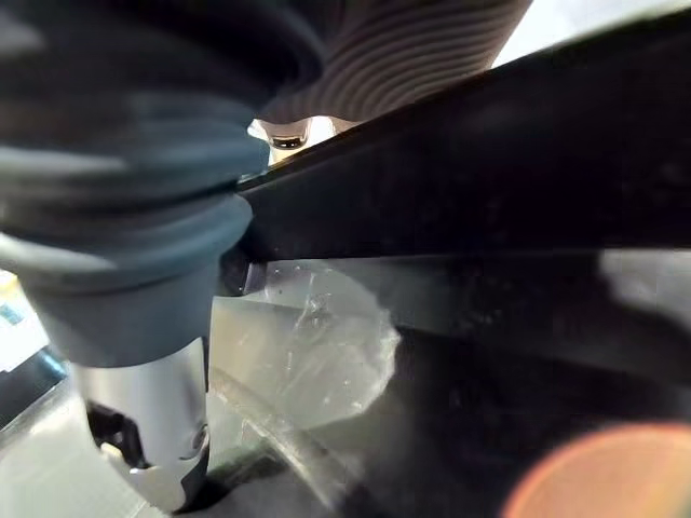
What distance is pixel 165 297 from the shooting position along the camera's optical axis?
6.6 centimetres

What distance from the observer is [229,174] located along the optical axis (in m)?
0.062

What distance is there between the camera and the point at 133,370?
71mm

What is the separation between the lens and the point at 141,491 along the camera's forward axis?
87 mm

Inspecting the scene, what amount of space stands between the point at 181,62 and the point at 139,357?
5.5 centimetres

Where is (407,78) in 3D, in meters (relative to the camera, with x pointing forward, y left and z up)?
(0.078, -0.018, 0.045)

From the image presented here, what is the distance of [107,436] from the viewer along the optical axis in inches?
3.01

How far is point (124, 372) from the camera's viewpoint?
0.231 ft

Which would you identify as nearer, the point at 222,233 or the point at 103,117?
the point at 103,117

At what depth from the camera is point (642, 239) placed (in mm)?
71

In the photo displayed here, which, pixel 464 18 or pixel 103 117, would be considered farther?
pixel 464 18

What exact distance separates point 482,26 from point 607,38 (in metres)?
0.022

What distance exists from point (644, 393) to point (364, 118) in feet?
0.286

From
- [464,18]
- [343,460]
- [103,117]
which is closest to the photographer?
[103,117]

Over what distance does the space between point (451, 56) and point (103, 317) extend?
0.088 m

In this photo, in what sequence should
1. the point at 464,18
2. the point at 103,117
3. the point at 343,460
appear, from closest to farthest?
1. the point at 103,117
2. the point at 464,18
3. the point at 343,460

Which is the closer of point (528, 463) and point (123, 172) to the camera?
point (123, 172)

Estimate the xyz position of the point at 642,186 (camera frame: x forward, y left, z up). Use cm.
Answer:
(6.6, -6.1, 1.7)

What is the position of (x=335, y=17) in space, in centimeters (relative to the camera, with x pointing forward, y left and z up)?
(6.0, -0.1, 4.5)

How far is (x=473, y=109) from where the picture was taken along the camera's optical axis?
7.5 centimetres

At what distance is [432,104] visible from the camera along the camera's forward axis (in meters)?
0.077
